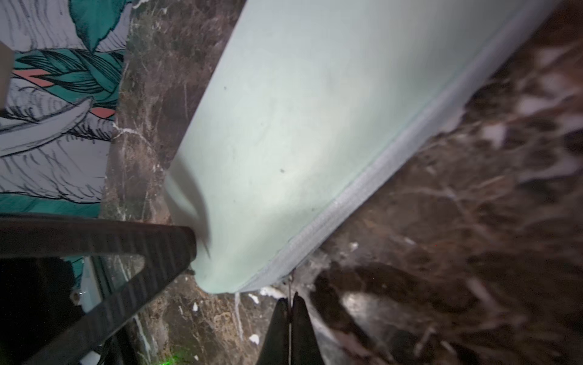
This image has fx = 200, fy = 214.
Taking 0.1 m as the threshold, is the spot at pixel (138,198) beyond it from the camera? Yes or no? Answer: yes
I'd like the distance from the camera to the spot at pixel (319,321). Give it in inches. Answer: Maybe 4.0 in.
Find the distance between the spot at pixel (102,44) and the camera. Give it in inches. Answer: 12.7 in from the camera.
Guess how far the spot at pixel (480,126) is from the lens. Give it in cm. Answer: Somewhere near 7.0 cm.
